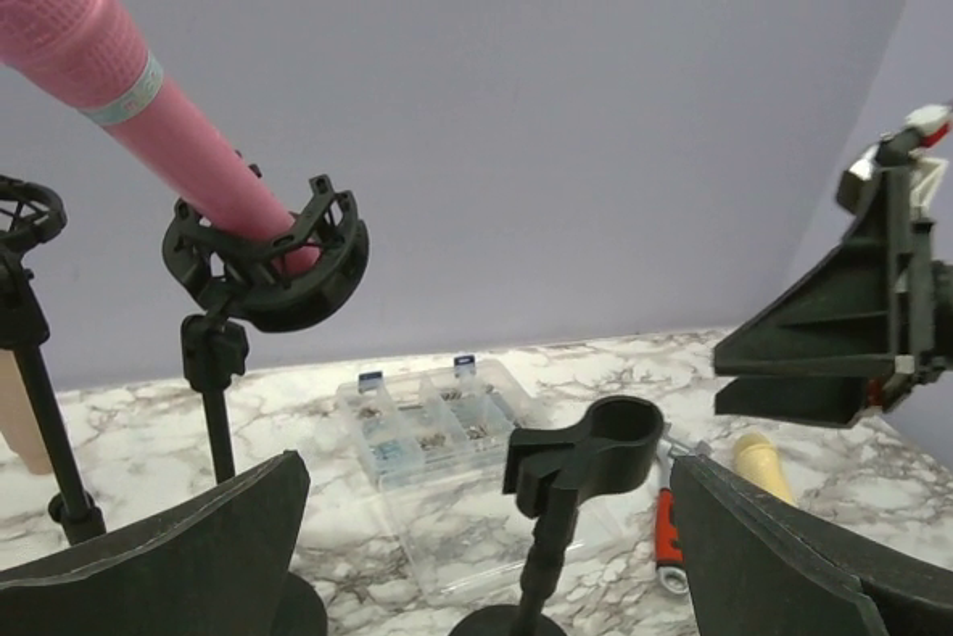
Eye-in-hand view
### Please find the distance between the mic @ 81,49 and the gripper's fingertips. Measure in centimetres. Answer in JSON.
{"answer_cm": 20.9}

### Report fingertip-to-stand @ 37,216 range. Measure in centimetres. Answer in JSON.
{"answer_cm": 29.9}

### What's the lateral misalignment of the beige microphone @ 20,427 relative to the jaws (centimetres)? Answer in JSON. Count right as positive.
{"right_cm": -28.8}

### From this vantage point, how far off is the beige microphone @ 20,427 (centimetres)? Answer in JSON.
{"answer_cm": 36.8}

